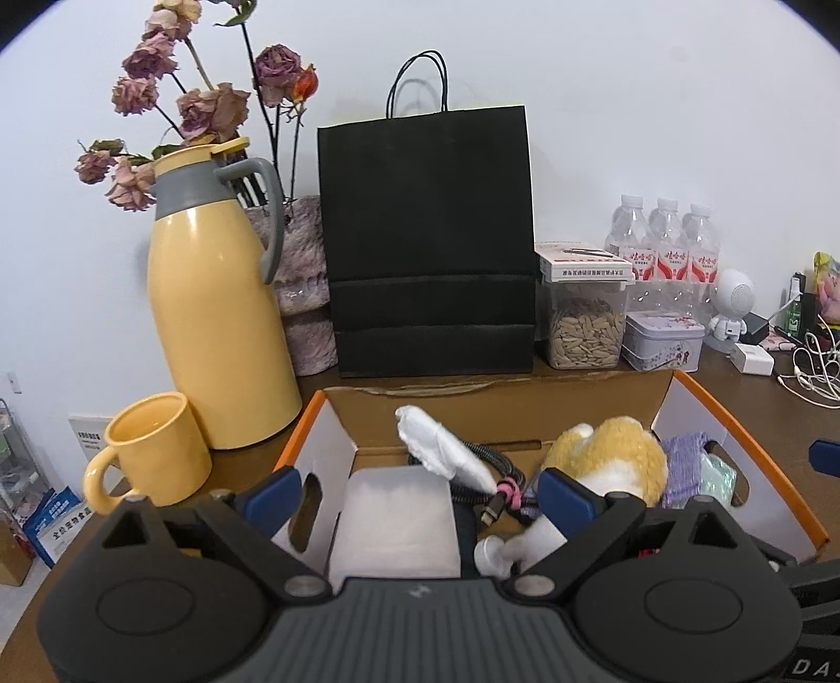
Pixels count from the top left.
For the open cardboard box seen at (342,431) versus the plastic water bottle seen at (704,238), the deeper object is the plastic water bottle.
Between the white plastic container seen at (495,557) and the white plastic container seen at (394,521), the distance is 6.9 cm.
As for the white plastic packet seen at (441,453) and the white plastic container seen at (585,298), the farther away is the white plastic container.
